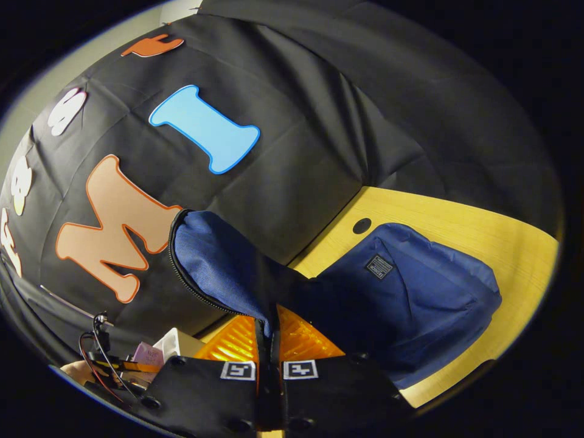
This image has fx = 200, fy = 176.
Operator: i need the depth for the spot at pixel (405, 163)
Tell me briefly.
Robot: The spot at pixel (405, 163) sits about 57.3 cm away.
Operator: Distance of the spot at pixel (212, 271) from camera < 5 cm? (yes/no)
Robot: no
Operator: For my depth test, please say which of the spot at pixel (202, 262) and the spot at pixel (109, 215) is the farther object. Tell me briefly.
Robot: The farther one is the spot at pixel (109, 215).
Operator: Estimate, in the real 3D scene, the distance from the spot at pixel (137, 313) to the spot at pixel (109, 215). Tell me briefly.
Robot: Straight line: 33.6 cm.
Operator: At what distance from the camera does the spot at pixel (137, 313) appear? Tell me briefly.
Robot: The spot at pixel (137, 313) sits about 36.5 cm away.
